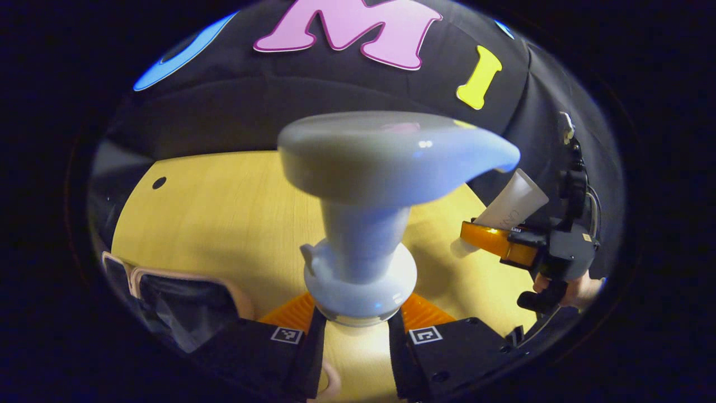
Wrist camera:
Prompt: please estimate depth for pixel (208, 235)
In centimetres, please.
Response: About 22.6 cm from the camera.

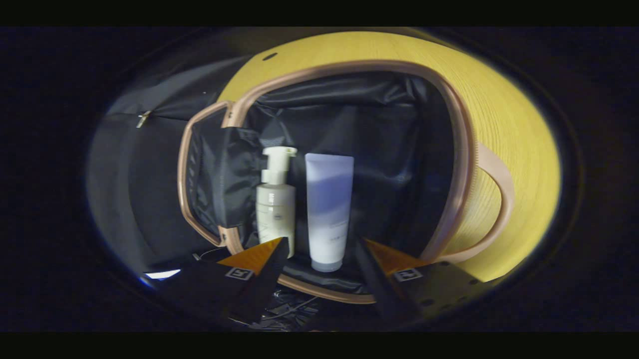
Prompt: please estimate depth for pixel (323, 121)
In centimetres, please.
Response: About 15.3 cm from the camera.

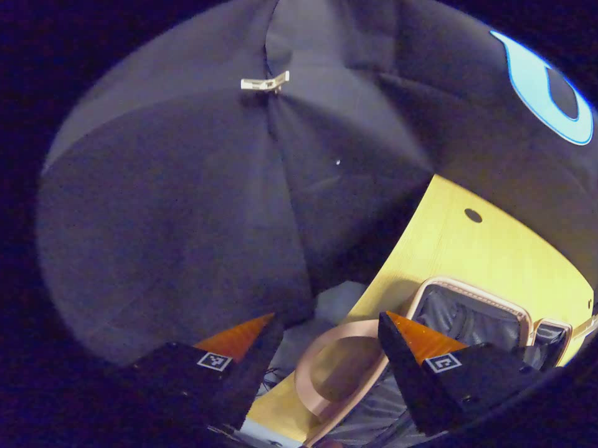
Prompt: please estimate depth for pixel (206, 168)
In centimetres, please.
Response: About 34.4 cm from the camera.

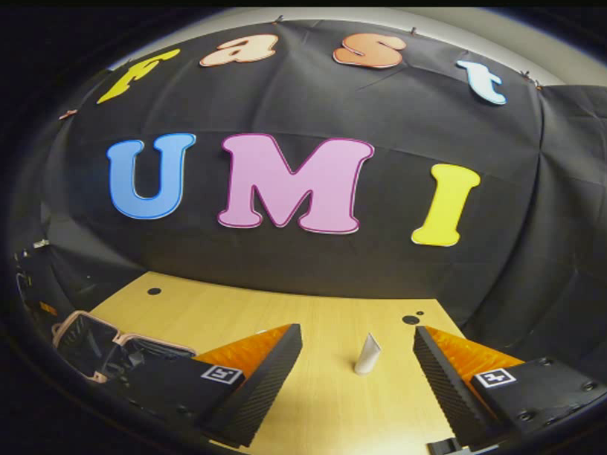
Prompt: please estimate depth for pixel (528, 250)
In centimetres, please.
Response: About 51.7 cm from the camera.

